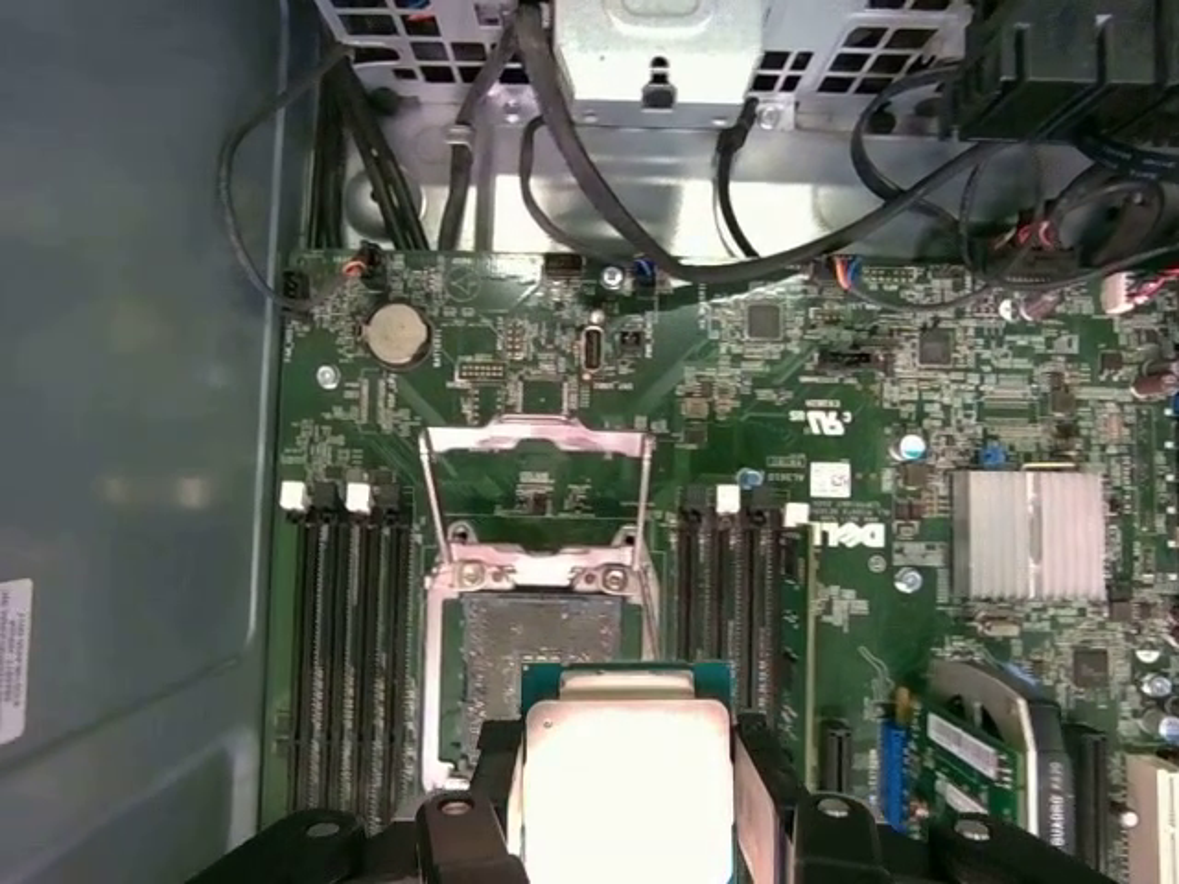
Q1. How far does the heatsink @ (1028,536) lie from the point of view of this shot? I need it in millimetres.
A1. Roughly 230 millimetres

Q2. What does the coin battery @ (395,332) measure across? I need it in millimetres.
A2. Roughly 23 millimetres

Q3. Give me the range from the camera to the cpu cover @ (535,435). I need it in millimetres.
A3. Roughly 242 millimetres

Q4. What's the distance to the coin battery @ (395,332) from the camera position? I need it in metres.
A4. Roughly 0.240 metres

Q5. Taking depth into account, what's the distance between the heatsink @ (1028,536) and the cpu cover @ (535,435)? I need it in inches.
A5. Roughly 6.3 inches

